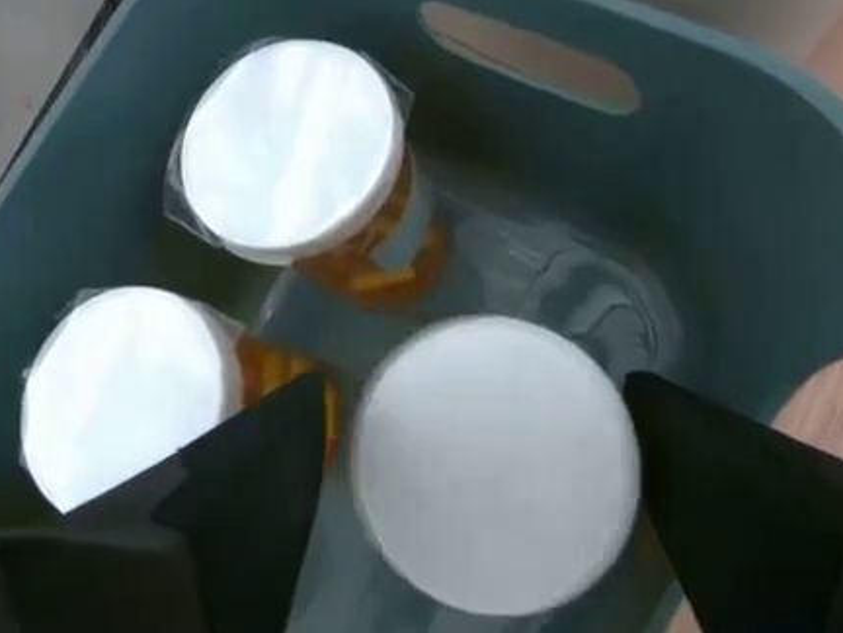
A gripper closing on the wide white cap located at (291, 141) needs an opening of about 0.043 metres.
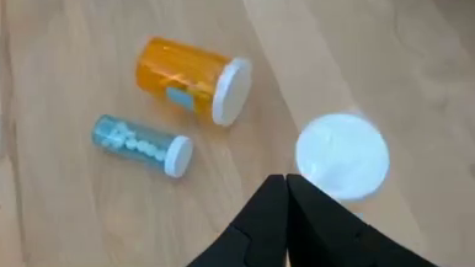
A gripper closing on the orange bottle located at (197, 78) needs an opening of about 0.037 metres.
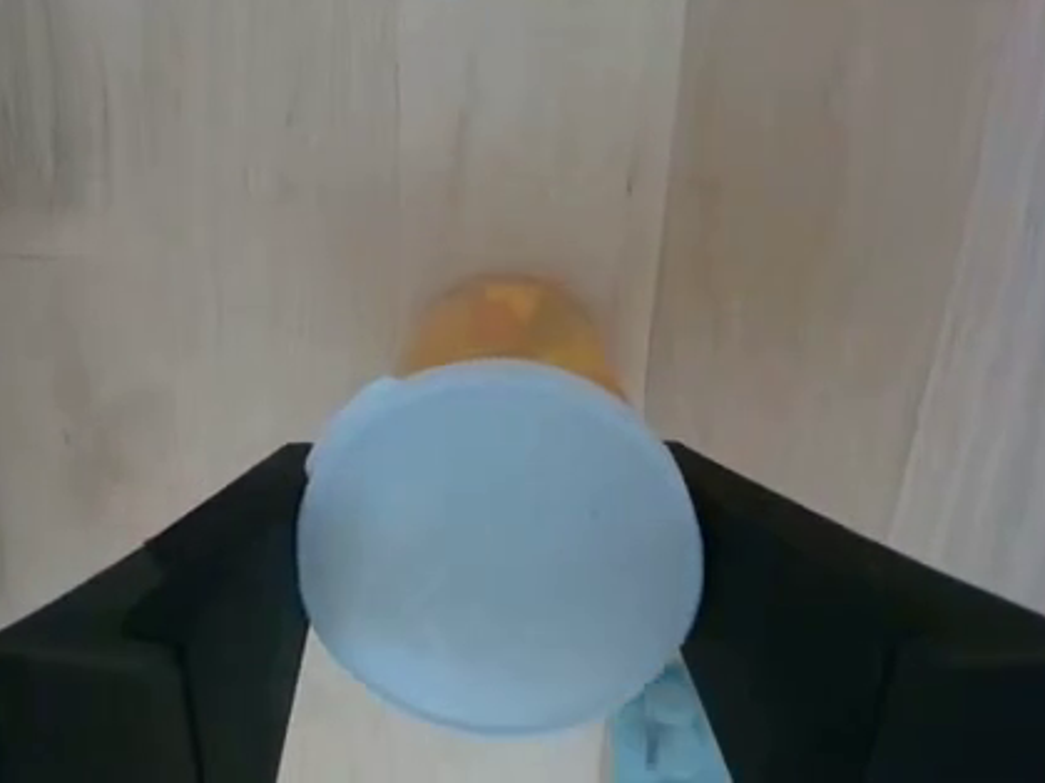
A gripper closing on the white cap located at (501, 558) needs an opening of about 0.042 metres.
